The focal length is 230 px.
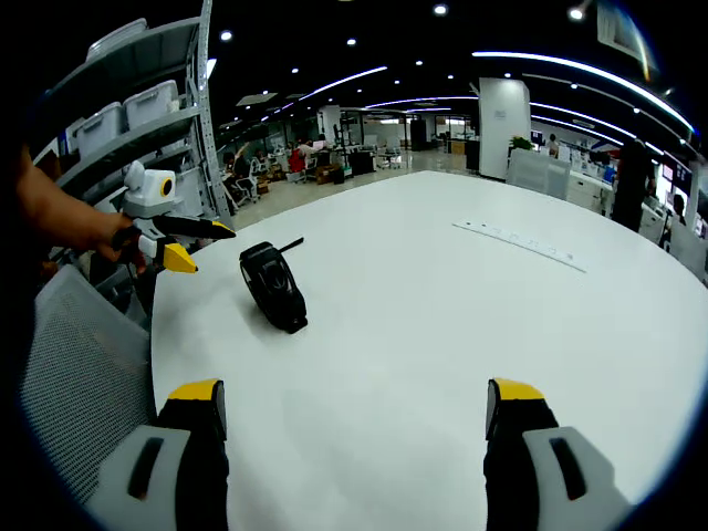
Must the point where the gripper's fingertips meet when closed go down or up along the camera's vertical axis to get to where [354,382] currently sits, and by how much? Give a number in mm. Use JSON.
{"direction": "down", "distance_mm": 33}

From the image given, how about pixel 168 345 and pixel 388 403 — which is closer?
pixel 388 403

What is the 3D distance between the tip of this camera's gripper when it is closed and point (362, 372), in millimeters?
77

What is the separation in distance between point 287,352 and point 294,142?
6.461 m

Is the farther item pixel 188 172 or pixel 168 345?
pixel 188 172

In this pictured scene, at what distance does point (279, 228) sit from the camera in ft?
1.773

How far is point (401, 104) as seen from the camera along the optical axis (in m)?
5.099

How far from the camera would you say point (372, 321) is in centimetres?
25.1

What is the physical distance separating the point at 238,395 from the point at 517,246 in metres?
0.473

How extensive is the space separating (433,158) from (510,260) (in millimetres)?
5790

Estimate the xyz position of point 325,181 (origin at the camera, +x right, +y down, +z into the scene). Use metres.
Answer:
(-0.609, -1.791, 4.270)

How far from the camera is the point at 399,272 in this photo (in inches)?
12.75

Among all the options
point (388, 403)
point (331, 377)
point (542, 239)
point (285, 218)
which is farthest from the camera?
point (285, 218)

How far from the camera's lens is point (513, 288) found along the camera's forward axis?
10.32 inches

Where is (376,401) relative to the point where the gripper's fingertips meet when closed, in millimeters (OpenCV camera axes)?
(12, 43, 46)

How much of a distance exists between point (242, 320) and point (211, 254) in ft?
0.966

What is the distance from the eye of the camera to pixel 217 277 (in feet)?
1.238

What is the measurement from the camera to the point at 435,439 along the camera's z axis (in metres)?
0.134

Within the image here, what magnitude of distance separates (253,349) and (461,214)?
0.501 meters

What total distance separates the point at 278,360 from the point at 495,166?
575.9 centimetres

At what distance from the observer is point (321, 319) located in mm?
262

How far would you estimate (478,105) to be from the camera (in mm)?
4007

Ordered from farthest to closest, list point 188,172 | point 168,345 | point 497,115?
point 497,115, point 188,172, point 168,345

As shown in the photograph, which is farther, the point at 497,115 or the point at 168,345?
the point at 497,115

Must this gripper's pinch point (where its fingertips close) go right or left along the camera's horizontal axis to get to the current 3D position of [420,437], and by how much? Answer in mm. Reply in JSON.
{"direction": "right", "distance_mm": 43}

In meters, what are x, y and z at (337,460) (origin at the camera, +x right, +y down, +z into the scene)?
(-0.014, 0.136, 0.129)

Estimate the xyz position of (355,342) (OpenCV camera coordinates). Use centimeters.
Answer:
(-0.1, 6.9, 22.9)
